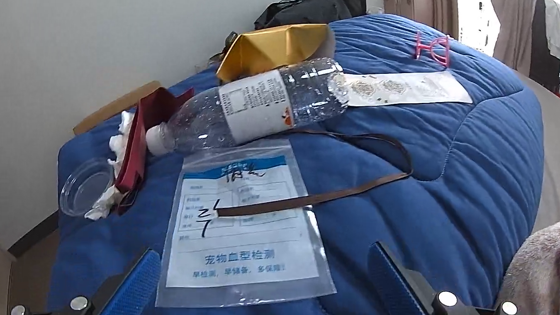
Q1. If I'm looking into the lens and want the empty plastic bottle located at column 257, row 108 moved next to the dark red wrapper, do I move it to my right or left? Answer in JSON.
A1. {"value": "right"}

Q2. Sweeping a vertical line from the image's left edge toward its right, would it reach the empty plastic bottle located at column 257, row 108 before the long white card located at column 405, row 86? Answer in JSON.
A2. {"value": "yes"}

